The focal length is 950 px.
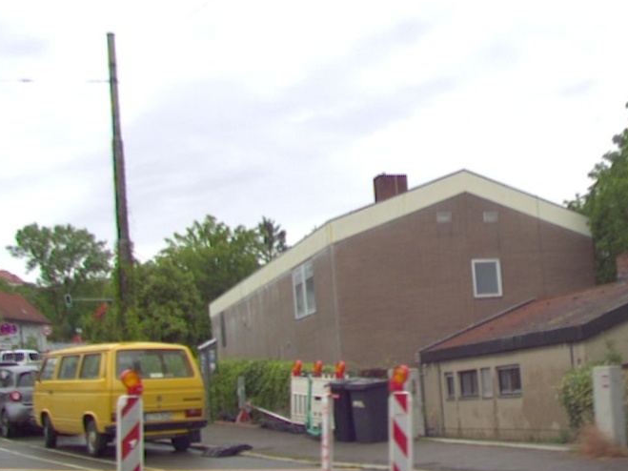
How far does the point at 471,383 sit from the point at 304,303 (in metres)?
13.1

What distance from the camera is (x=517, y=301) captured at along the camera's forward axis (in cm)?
3714

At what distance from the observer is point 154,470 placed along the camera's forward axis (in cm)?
1128

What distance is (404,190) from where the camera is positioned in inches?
1603

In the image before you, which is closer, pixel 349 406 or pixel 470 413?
pixel 349 406

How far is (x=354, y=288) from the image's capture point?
35416 millimetres

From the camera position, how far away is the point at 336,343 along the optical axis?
3499 cm

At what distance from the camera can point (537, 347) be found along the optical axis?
88.0ft

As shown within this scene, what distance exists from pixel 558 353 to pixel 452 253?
11358 mm

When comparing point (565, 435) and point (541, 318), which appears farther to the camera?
point (541, 318)

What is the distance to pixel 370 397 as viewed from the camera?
15.8 meters

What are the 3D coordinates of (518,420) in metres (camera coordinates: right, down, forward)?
(6.24, 5.44, 28.11)

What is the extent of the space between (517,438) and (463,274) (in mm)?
9785

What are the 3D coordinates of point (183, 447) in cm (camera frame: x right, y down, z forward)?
(-224, 356, 1651)

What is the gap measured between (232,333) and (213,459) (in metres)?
36.9

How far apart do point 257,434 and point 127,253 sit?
902 cm

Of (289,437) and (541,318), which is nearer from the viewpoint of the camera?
(289,437)

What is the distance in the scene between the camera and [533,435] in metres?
27.2

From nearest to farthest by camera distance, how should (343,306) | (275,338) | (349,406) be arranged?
(349,406)
(343,306)
(275,338)

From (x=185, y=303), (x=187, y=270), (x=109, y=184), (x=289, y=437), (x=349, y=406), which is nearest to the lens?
(x=349, y=406)

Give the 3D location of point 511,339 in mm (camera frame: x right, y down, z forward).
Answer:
(6588, 3329, 31108)

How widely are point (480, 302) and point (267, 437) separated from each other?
79.4 feet

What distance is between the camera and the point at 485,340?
111 feet
